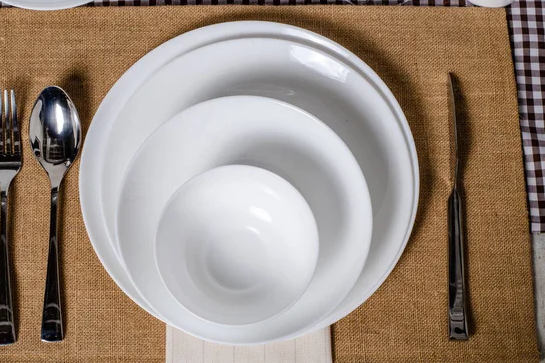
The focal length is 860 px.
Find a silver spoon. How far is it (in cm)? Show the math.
Location: (55, 162)
Edge pixels: (51, 340), (55, 86)
Size in pixels = √((55 - 51)² + (340 - 86)²) = 254 px
Physical size ≈ 20.8 cm
Distance = focal length · physical size / size in pixels = 860 · 20.8 / 254 = 70.4 cm
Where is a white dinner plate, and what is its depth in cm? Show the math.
Location: (224, 33)
Edge pixels: (89, 129), (416, 171)
Size in pixels = √((416 - 89)² + (171 - 129)²) = 330 px
Physical size ≈ 25.9 cm
Distance = focal length · physical size / size in pixels = 860 · 25.9 / 330 = 67.5 cm
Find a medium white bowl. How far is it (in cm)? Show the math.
Location: (269, 152)
Edge pixels: (123, 178), (371, 226)
Size in pixels = √((371 - 123)² + (226 - 178)²) = 253 px
Physical size ≈ 18.9 cm
Distance = focal length · physical size / size in pixels = 860 · 18.9 / 253 = 64.2 cm
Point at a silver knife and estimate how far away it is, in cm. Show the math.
Location: (455, 244)
Edge pixels: (451, 74), (459, 338)
Size in pixels = √((459 - 451)² + (338 - 74)²) = 264 px
Physical size ≈ 21.3 cm
Distance = focal length · physical size / size in pixels = 860 · 21.3 / 264 = 69.4 cm
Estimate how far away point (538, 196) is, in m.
0.720
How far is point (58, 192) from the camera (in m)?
0.708
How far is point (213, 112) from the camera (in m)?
0.634
